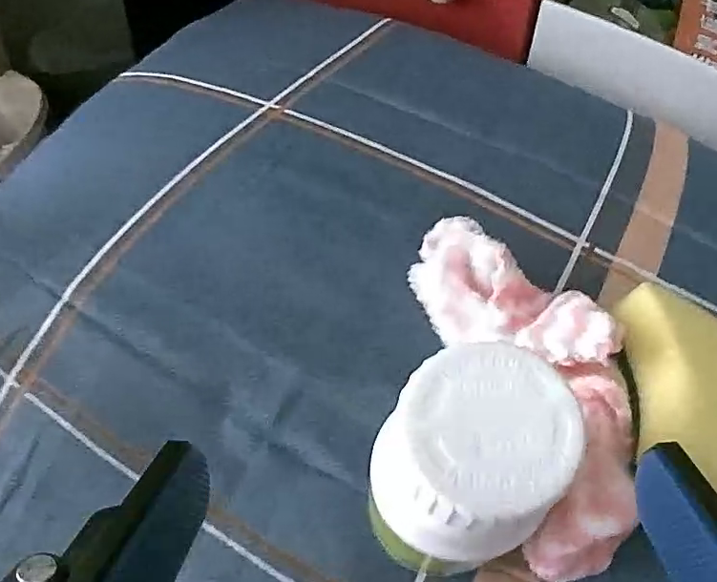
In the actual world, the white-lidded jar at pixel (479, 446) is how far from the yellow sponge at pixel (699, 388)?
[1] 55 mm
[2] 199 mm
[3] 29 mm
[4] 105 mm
4
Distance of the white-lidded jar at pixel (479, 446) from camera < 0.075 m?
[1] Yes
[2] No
2
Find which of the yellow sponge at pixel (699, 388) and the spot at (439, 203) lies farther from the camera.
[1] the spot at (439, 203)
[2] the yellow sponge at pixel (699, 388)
1
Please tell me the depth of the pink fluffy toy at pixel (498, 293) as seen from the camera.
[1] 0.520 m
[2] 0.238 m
2
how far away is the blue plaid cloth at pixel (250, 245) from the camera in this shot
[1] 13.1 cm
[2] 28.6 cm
2
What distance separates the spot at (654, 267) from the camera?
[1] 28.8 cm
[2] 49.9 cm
1
